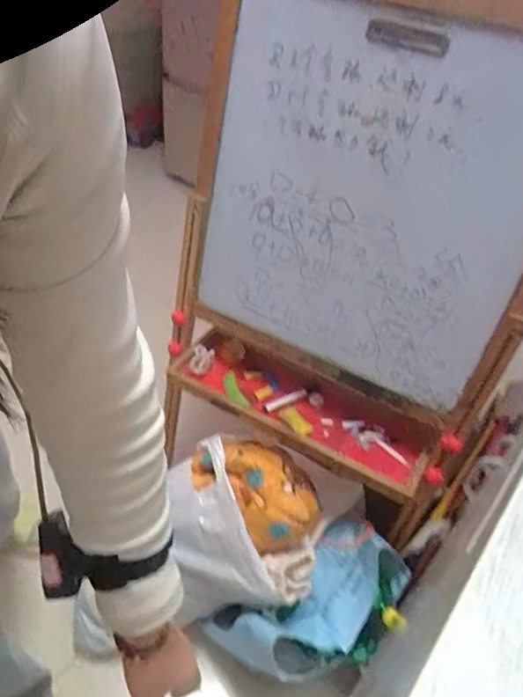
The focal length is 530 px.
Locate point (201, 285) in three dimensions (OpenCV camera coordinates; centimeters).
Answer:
(-12.7, -13.2, 110.4)

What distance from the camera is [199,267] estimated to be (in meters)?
1.091

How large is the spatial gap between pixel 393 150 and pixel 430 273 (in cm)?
20.6

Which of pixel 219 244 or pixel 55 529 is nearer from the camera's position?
pixel 55 529

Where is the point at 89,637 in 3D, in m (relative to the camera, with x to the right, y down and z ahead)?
(-0.343, 0.577, 1.050)

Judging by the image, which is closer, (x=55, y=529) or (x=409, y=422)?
(x=55, y=529)

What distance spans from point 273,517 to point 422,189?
608 millimetres

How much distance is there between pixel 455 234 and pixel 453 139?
0.146 m

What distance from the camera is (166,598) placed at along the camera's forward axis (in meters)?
0.447

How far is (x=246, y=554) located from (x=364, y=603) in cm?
25.5

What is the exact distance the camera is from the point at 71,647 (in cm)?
107.8

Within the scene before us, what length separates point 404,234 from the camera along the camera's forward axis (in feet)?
2.889

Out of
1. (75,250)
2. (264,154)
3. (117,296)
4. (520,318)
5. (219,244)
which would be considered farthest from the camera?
(219,244)

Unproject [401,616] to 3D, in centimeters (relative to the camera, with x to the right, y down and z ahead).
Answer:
(26.5, 51.0, 100.0)

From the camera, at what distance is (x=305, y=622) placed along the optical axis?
3.274 ft

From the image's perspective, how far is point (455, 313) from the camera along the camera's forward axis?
0.883 meters

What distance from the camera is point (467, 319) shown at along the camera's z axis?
88.3 centimetres

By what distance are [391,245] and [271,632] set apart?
27.16 inches

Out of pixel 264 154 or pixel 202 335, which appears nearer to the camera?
pixel 264 154

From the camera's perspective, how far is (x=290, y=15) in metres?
0.843

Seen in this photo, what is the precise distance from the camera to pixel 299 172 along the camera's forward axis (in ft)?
3.022

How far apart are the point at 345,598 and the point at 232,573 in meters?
0.240

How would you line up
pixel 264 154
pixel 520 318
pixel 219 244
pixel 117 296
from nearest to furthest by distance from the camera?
1. pixel 117 296
2. pixel 520 318
3. pixel 264 154
4. pixel 219 244
